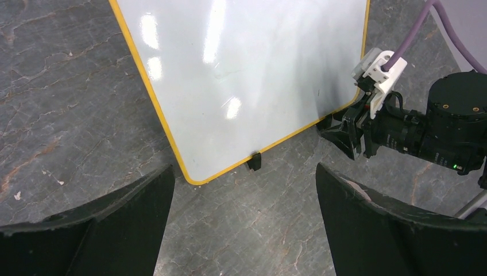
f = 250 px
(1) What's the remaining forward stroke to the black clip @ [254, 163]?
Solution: 5.4 in
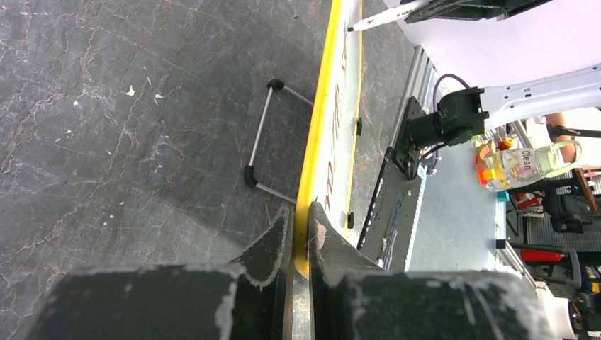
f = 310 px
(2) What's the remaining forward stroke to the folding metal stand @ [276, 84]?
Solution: 10.6 in
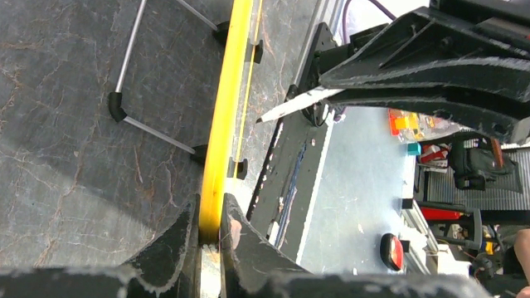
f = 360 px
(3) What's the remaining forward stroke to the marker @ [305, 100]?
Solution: 4.7 in
